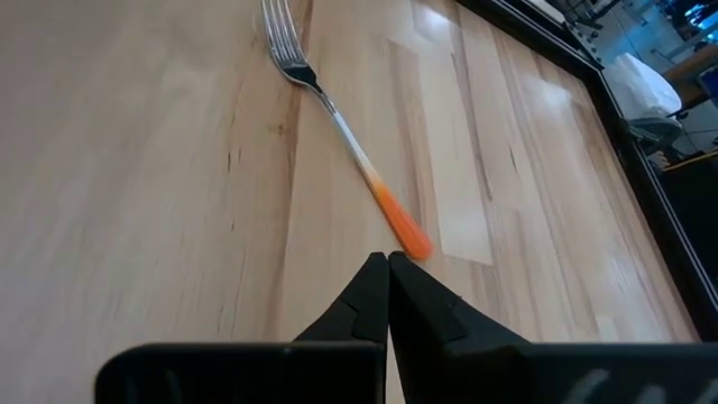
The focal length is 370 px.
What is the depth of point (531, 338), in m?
0.22
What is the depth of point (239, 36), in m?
0.21
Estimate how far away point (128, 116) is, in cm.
15.4
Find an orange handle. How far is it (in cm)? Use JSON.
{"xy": [415, 241], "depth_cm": 20.1}
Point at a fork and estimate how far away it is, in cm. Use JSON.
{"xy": [285, 49], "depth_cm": 22.1}
